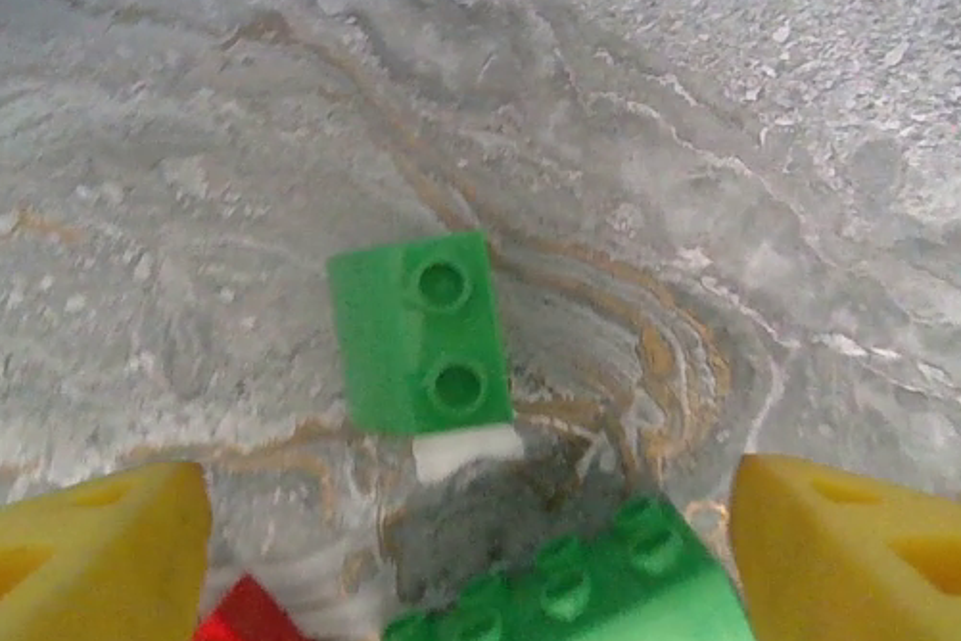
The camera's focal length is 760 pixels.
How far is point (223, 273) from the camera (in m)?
0.152
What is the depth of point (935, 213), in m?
0.147
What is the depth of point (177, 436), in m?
0.151
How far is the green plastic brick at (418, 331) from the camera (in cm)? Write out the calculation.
Actual size ≈ 3.0 cm
Edge pixels: (406, 245), (433, 431)
Size in pixels = √((433 - 406)² + (431 - 245)²) = 188 px
Distance = focal length · actual size / size in pixels = 760 · 3.0 / 188 = 12.1 cm
